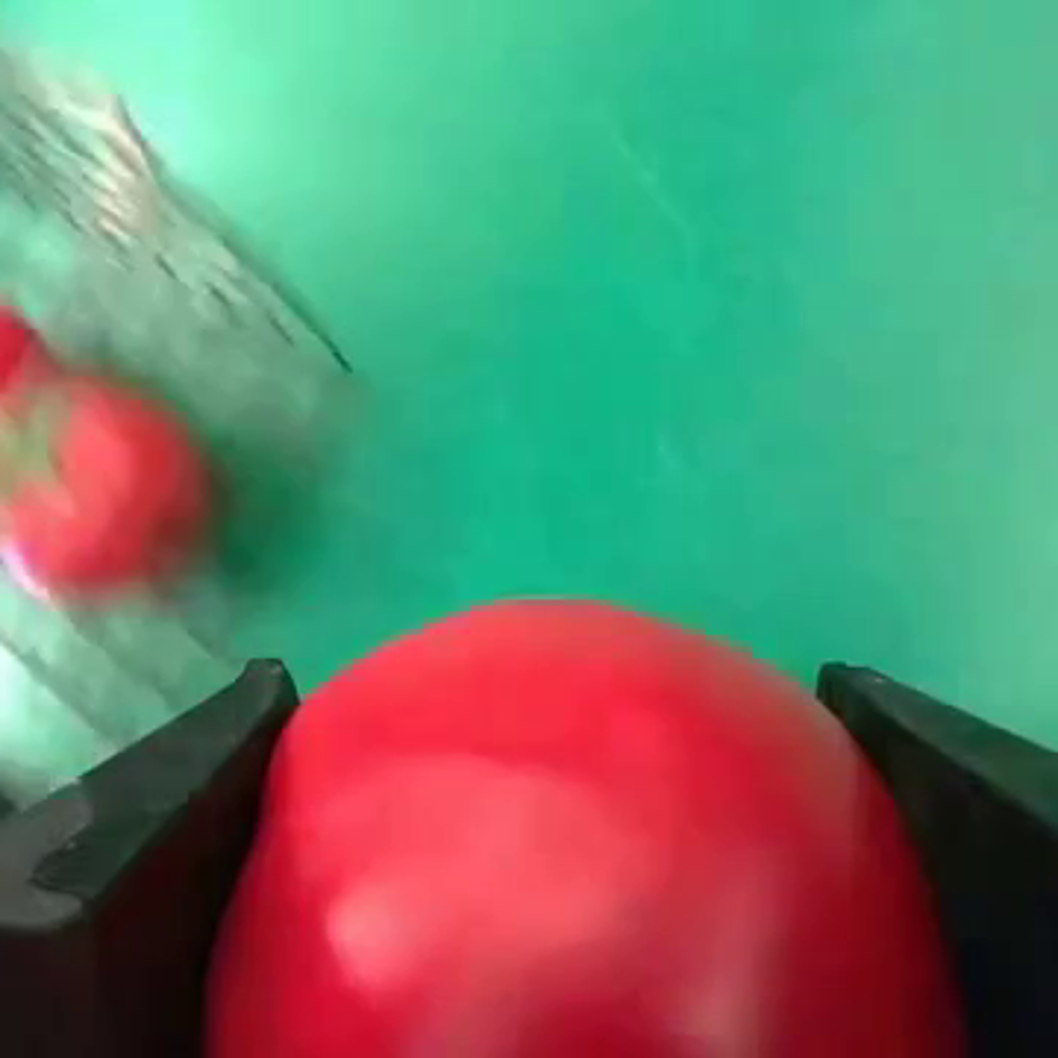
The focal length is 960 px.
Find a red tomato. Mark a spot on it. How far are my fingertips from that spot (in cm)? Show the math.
Where the fingertips would meet: at (566, 704), depth ~ 11.0 cm
Red tomato: at (583, 868), depth ~ 6.7 cm
Ahead = object depth - fingertip depth = 6.7 - 11.0 = -4.3 cm
Right of the fingertips ~ -0.3 cm
Down from the fingertips ~ 0.4 cm
Straight-line distance = sqrt(ahead**2 + right**2 + down**2) = sqrt((-4.3)**2 + (-0.3)**2 + 0.4**2) = 4.3 cm
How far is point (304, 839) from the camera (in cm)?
7.5
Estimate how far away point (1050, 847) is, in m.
0.067
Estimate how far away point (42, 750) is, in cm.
36.3
